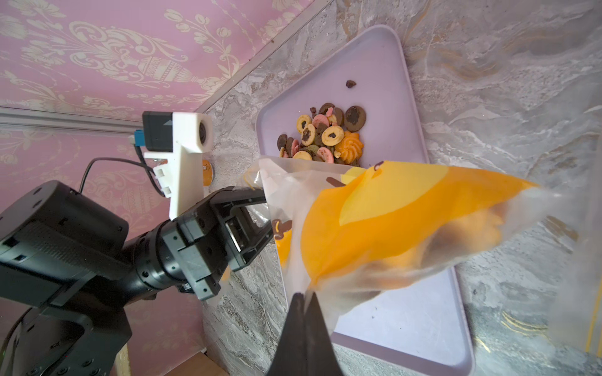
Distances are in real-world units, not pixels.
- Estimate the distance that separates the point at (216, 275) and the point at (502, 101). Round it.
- I'd say 29 centimetres.
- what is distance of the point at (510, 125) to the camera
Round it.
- It's about 19 centimetres away.
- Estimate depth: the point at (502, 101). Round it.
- About 19 centimetres.
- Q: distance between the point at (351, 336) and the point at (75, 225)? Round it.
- It comes to 34 centimetres.
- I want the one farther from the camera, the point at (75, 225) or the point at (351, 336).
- Farther: the point at (351, 336)
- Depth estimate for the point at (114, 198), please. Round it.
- Roughly 61 centimetres from the viewpoint.
